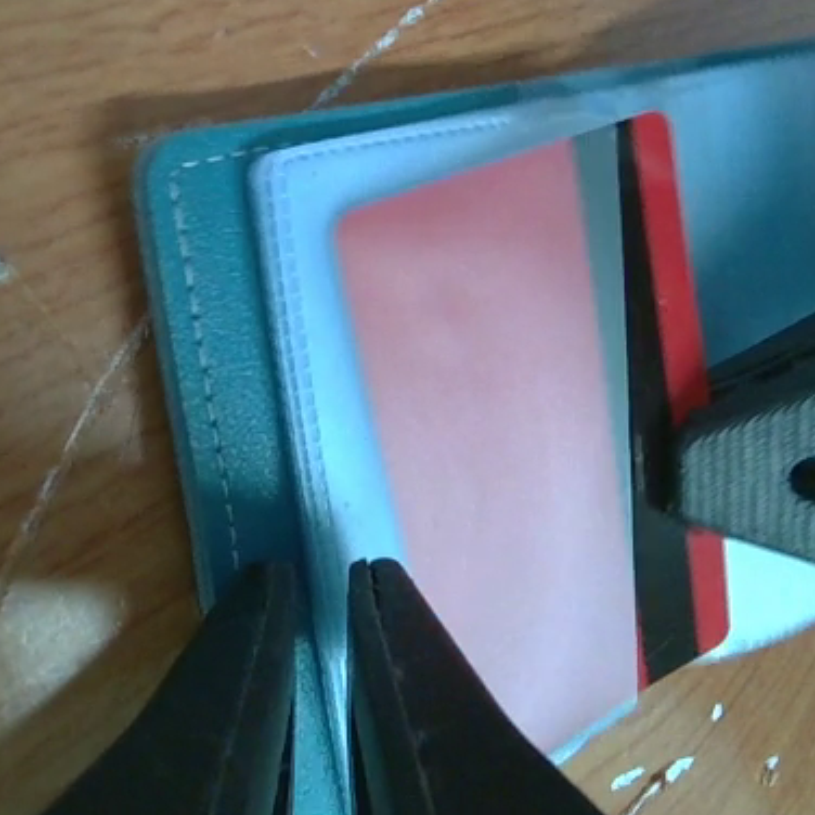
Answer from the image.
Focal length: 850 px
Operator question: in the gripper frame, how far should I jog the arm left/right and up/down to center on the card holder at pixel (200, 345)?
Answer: Move 1.2 cm left and 3.0 cm up.
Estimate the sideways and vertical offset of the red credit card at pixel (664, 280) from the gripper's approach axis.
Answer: You'd move 4.8 cm right and 2.5 cm up.
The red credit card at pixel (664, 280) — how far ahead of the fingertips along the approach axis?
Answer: 3.8 cm.
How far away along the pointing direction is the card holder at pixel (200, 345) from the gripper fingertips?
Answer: Approx. 0.7 cm.
